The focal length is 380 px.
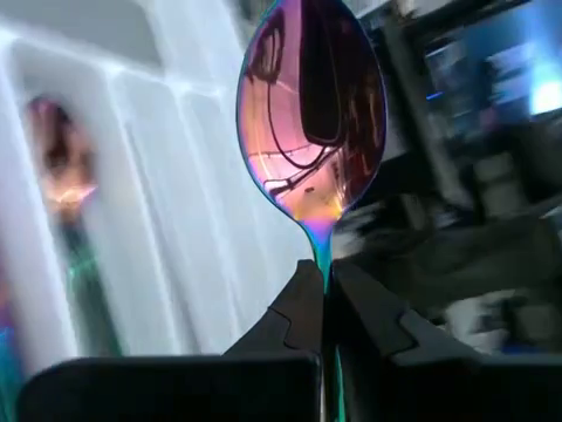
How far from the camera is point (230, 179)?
1.050 feet

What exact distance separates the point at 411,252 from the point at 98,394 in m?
0.37

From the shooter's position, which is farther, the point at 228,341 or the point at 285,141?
the point at 228,341

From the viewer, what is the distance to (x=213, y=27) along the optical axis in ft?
1.17

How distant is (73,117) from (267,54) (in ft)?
0.57

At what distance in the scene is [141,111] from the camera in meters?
0.27

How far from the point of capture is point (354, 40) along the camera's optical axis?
9.5 cm

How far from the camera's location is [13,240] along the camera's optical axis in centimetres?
18.1

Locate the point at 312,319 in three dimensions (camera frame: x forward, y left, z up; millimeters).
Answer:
(70, -6, -20)

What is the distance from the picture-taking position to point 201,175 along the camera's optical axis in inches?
11.95

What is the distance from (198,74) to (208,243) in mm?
151

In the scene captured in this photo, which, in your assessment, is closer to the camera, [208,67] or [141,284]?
[141,284]

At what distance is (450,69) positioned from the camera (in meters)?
0.94

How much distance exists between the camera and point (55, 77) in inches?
8.49

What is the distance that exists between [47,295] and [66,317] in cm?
1.7

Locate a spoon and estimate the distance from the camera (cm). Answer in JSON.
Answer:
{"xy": [313, 111], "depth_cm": 9.5}

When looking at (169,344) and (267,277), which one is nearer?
(169,344)

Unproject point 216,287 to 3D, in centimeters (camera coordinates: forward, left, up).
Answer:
(28.4, 4.8, -5.7)
